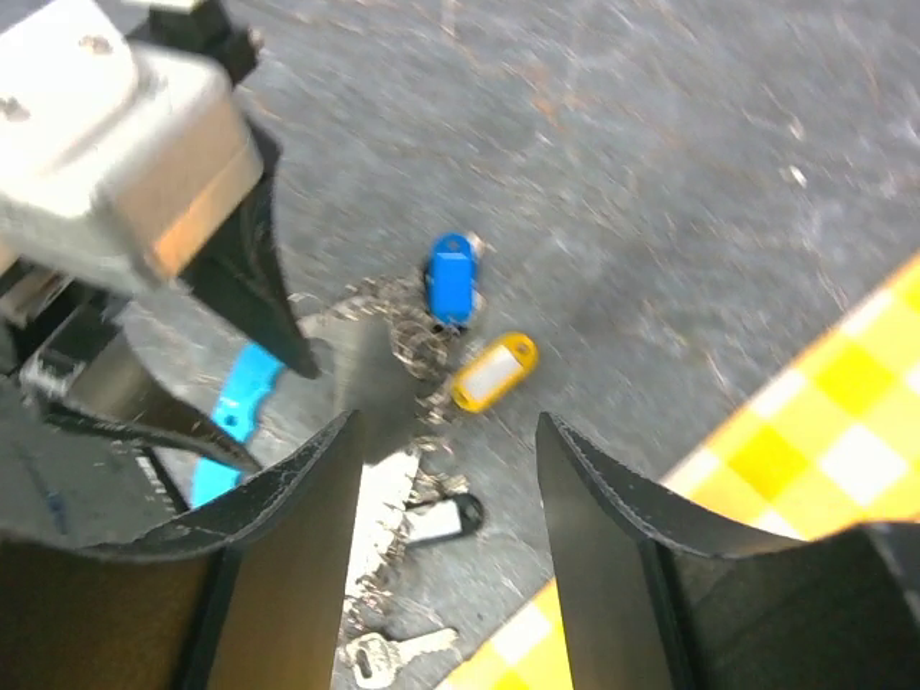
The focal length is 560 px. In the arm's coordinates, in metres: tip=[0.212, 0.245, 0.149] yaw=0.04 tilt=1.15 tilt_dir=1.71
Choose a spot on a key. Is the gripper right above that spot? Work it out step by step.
Key: pixel (378, 657)
Spot straight below the gripper: (514, 460)
Offset right in the image ≈ -0.070 m
Offset up in the image ≈ -0.091 m
Image right, in the arm's axes = (cos(yaw), sin(yaw)) = (cos(0.04), sin(0.04)) = (0.999, 0.040)
Image up, in the arm's axes = (-sin(yaw), cos(yaw)) = (-0.040, 0.999)
Move = offset right × image right + offset up × image up = -0.070 × (0.999, 0.040) + (-0.091) × (-0.040, 0.999) = (-0.066, -0.094) m
Goal = tip + move = (0.212, 0.245) + (-0.066, -0.094) = (0.146, 0.151) m
Distance to move = √((-0.066)² + (-0.094)²) = 0.115 m
Lined up (within 0.02 m)? 0.115 ≥ 0.02, so no
